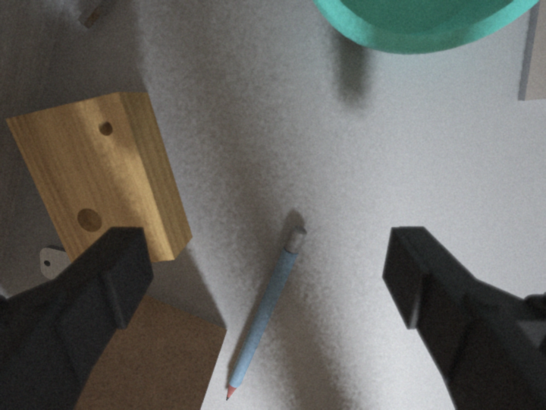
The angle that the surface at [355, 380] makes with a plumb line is 90°.
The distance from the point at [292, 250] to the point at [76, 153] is 0.105 m.
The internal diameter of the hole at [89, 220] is 0.012 m.
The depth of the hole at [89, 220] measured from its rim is 0.006 m.
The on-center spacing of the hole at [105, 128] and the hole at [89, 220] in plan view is 0.044 m.
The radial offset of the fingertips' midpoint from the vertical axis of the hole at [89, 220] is 0.085 m.
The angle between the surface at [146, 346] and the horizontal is 90°.
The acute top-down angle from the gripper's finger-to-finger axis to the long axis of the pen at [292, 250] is 70°.
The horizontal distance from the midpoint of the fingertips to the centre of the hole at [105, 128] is 0.080 m.
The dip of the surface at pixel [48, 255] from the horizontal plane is 0°.
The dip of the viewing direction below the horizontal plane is 70°.
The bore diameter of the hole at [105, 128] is 0.006 m.
